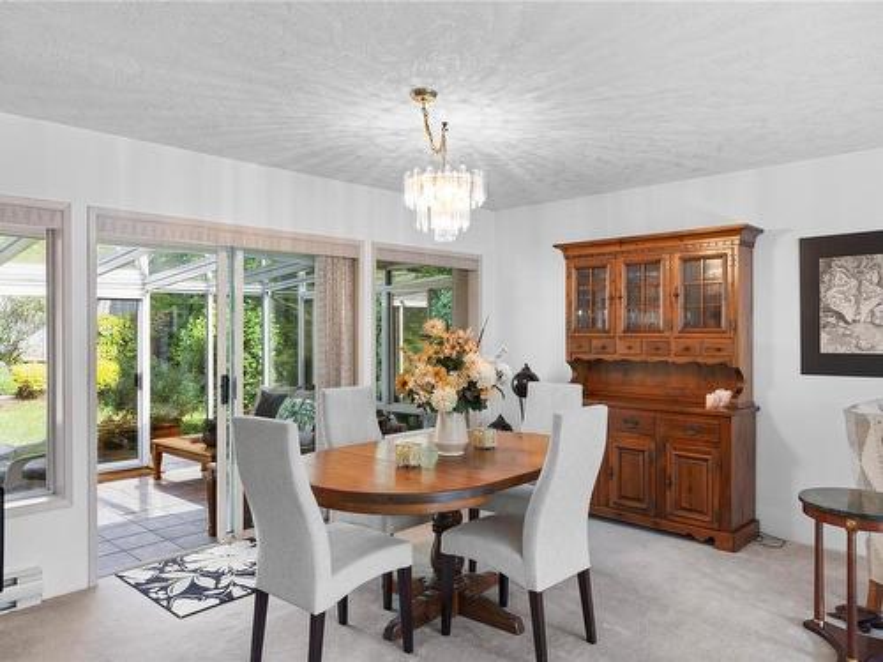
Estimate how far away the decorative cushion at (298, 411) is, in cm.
490.6
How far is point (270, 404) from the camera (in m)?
4.727
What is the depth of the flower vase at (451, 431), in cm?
334.4
